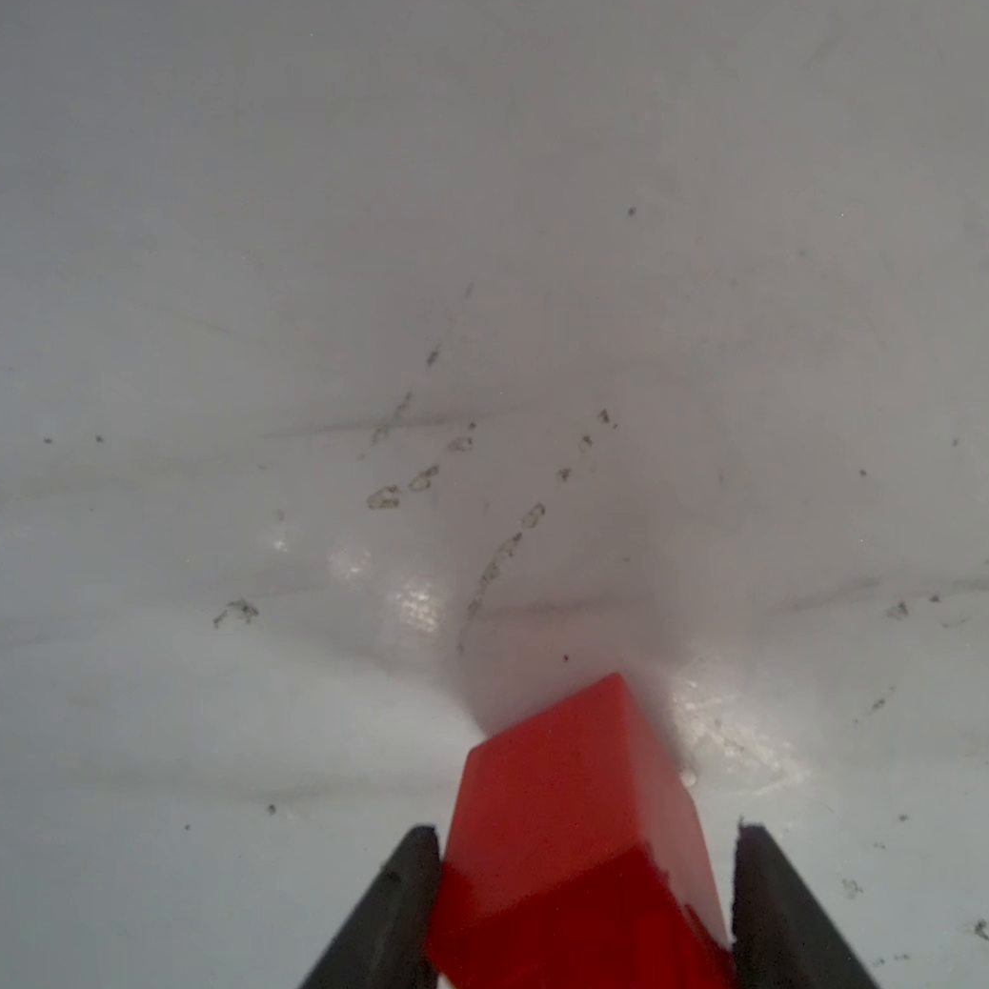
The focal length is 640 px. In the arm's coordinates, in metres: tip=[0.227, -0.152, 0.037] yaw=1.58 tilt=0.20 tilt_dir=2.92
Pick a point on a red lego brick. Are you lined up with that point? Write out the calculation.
Red lego brick: at (576, 931)
Where the gripper would land: (592, 865)
Error right in the image ≈ -0.002 m
Error up in the image ≈ 0.004 m
Image right, in the arm's axes = (cos(yaw), sin(yaw)) = (cos(1.58), sin(1.58)) = (-0.009, 1.000)
Image up, in the arm's axes = (-sin(yaw), cos(yaw)) = (-1.000, -0.009)
Move = error right × image right + error up × image up = -0.002 × (-0.009, 1.000) + 0.004 × (-1.000, -0.009) = (-0.004, -0.002) m
Goal = tip + move = (0.227, -0.152) + (-0.004, -0.002) = (0.223, -0.154) m
Distance to move = √((-0.004)² + (-0.002)²) = 0.004 m
Lined up (within 0.02 m)? 0.004 < 0.02, so yes
